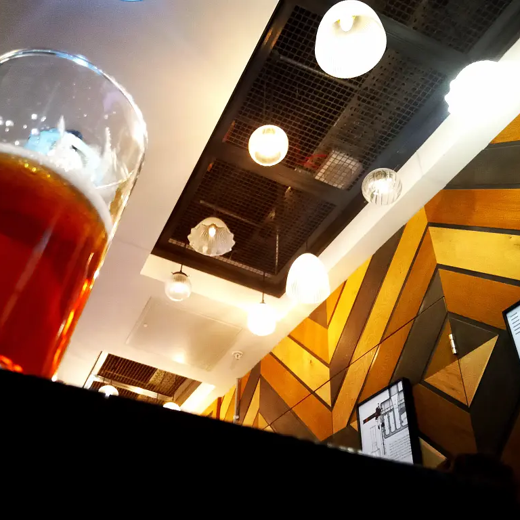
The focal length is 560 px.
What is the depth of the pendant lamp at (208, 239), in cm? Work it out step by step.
Edge pixels: (187, 236), (233, 236)
Actual size ≈ 23.7 cm
Size in the image = 233 − 187 = 46 px
Distance = focal length × actual size / size in the image = 560 × 23.7 / 46 = 288.5 cm
